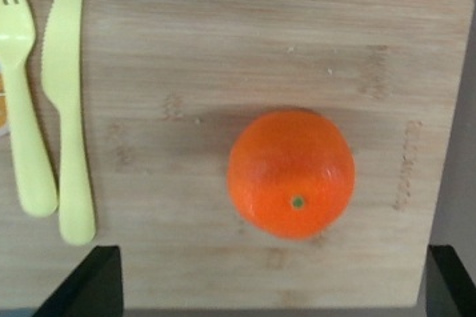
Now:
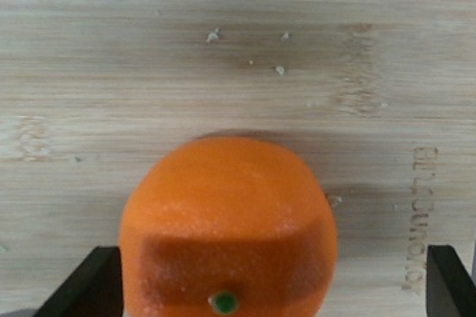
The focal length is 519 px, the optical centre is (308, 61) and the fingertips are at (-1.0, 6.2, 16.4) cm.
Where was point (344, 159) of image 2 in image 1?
[363, 126]
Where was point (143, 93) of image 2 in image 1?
[244, 82]
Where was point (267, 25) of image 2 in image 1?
[324, 44]
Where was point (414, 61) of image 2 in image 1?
[410, 69]
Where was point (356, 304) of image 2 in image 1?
[364, 216]
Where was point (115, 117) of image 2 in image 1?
[225, 96]
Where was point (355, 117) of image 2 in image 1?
[372, 101]
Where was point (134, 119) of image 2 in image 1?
[237, 97]
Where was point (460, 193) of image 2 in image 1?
[433, 150]
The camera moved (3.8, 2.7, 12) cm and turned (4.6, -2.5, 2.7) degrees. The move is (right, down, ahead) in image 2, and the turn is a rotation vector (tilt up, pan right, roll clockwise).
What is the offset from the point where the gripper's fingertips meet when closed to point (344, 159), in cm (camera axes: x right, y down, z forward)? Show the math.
Match in image 1: (363, 126)
Lens distortion: small
With the camera's turn undone = (363, 126) rotated by (-4.6, 2.5, -2.7) degrees = (391, 166)
Parallax in x = 391 − 344 = 47 px
Pixels from centre = 391 − 308 = 83 px
Depth = (focal length × move right − pixels from centre × move ahead) ÷ parallax = (519 × 3.8 − 83 × 12) ÷ 47 = (1972.2 − 996) ÷ 47 = 976.2 ÷ 47 = 20.8 cm
Right of the camera = (x − centre x) × depth ÷ focal length = (344 − 308) × 20.8 ÷ 519 = 1.4 cm
Down from the camera = (y − centre y) × depth ÷ focal length = (159 − 61) × 20.8 ÷ 519 = 3.9 cm
Offset = (right, down, depth) − fingertips = (1.4, 3.9, 20.8) − (-1.0, 6.2, 16.4) = (2.4, -2.3, 4.4) cm
If I closed now, would that point be between the fingertips? no
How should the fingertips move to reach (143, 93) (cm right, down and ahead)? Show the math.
Match in image 1: (244, 82)
Lens distortion: small
With the camera's turn undone = (244, 82) rotated by (-4.6, 2.5, -2.7) degrees = (269, 126)
Parallax in x = 269 − 143 = 126 px
Pixels from centre = 269 − 308 = -39 px
Depth = (focal length × move right − pixels from centre × move ahead) ÷ parallax = (519 × 3.8 − (-39) × 12) ÷ 126 = (1972.2 − (-468)) ÷ 126 = 2440.2 ÷ 126 = 19.4 cm
Right of the camera = (x − centre x) × depth ÷ focal length = (143 − 308) × 19.4 ÷ 519 = -6.2 cm
Down from the camera = (y − centre y) × depth ÷ focal length = (93 − 61) × 19.4 ÷ 519 = 1.2 cm
Offset = (right, down, depth) − fingertips = (-6.2, 1.2, 19.4) − (-1.0, 6.2, 16.4) = (-5.2, -5.0, 3.0) cm
If I closed now, would that point be between the fingertips? no
